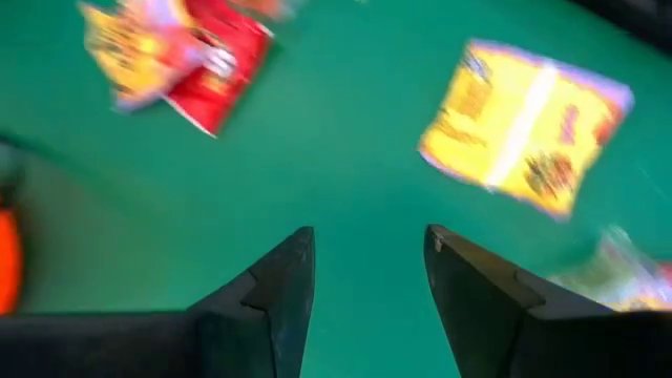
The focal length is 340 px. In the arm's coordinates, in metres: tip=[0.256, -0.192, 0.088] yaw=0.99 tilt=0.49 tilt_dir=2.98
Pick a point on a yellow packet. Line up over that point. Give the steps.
Yellow packet: at (526, 125)
Spot straight below the gripper: (386, 233)
Gap right in the picture ~ 0.073 m
Gap up in the picture ~ 0.058 m
Picture right, in the arm's axes = (cos(yaw), sin(yaw)) = (cos(0.99), sin(0.99)) = (0.549, 0.836)
Picture up, in the arm's axes = (-sin(yaw), cos(yaw)) = (-0.836, 0.549)
Move = gap right * picture right + gap up * picture up = 0.073 * (0.549, 0.836) + 0.058 * (-0.836, 0.549) = (-0.008, 0.093) m
New position = tip + move = (0.256, -0.192) + (-0.008, 0.093) = (0.248, -0.099) m
Distance to move = sqrt((-0.008)**2 + 0.093**2) = 0.093 m
Lined up already (within 0.02 m)? 0.093 >= 0.02, so no
